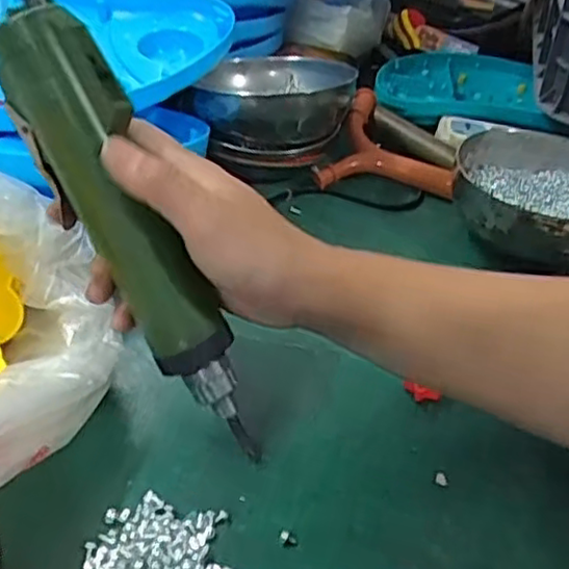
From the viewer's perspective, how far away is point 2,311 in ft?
1.405

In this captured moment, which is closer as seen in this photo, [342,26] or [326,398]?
[326,398]

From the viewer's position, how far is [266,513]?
363 mm

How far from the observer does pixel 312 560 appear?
0.346 metres

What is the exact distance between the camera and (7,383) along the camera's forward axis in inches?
12.95

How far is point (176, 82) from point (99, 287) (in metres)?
0.241

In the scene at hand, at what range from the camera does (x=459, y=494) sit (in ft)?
1.258

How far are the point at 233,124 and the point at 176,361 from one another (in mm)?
247

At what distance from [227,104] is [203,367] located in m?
0.248

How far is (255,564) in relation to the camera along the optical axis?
1.118 feet

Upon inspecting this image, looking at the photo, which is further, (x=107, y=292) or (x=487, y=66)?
(x=487, y=66)

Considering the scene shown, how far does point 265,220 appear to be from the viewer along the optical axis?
0.326 meters

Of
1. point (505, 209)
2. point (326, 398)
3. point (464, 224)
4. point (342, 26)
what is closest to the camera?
point (326, 398)

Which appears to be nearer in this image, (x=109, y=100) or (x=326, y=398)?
(x=109, y=100)

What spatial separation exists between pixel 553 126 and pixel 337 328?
382 mm

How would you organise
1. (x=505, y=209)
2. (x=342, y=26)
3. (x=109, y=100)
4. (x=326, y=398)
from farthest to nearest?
(x=342, y=26)
(x=505, y=209)
(x=326, y=398)
(x=109, y=100)

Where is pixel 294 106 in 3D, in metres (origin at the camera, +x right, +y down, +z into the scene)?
(0.008, -0.136, 0.529)

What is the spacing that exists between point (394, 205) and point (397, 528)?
29.8 cm

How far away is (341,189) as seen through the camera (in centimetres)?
58.6

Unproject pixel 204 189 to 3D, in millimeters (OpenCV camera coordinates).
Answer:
(-38, -45, 331)

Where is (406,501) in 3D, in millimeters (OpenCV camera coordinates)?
(65, 116, 378)

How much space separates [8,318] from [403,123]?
0.380 m

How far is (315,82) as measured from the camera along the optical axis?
0.604 meters
